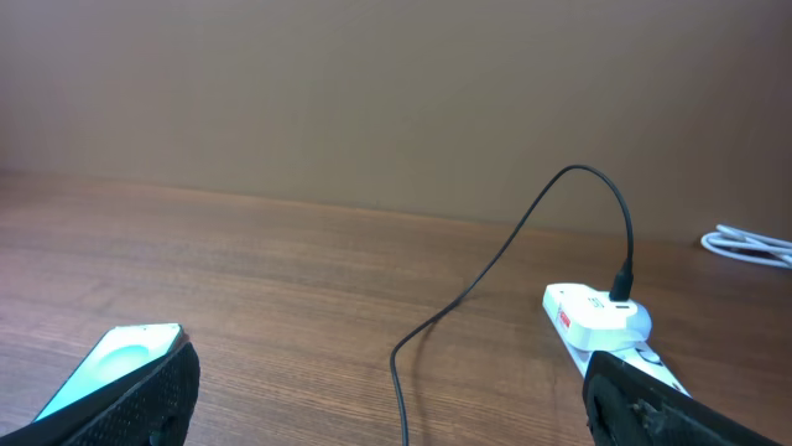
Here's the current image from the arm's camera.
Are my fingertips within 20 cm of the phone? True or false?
False.
